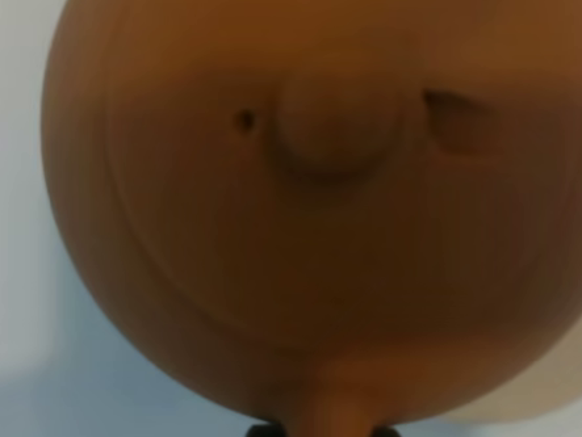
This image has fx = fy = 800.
How long would a straight line from the surface at 44,301 to the surface at 74,417 be?
4.5 cm

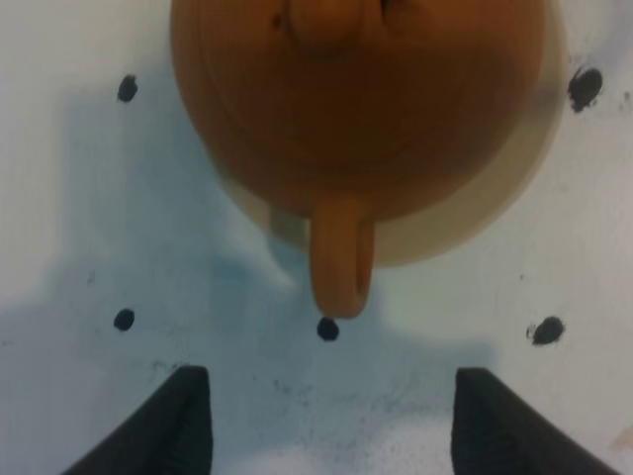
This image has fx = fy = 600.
How long would a straight line from the handle at pixel 341,257 to the surface at 415,426 be?
8.6 cm

